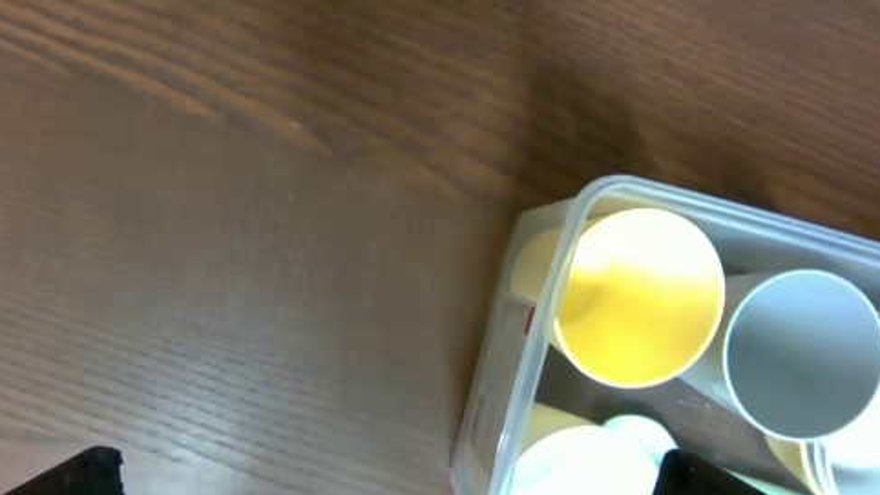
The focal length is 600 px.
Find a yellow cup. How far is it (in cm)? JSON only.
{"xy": [638, 322], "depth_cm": 28.6}
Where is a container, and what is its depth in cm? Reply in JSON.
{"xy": [764, 242], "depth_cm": 25.5}
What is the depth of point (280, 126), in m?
0.311
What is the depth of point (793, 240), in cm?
25.0
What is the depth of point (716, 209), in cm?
24.2
